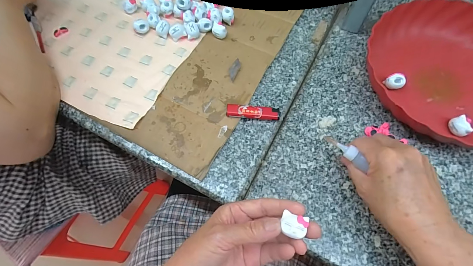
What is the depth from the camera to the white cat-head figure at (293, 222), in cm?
21.8
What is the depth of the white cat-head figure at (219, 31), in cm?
38.8
